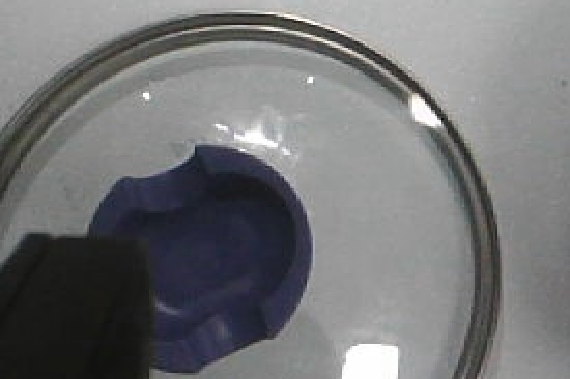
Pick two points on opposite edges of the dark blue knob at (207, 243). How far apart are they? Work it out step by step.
Actual span ≈ 5.3 cm
Edge pixels: (172, 167), (252, 341)
Apparent span = √((252 − 172)² + (341 − 167)²) = 192 px
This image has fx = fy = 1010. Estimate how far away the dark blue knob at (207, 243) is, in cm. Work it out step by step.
Depth = focal length × actual span ÷ apparent span = 1010 × 5.3 ÷ 192 = 27.9 cm
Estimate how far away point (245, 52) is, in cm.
35.1
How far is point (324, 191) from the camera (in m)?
0.337
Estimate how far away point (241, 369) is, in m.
0.322
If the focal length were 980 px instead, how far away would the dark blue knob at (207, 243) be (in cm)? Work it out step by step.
Depth = focal length × actual span ÷ apparent span = 980 × 5.3 ÷ 192 = 27.1 cm
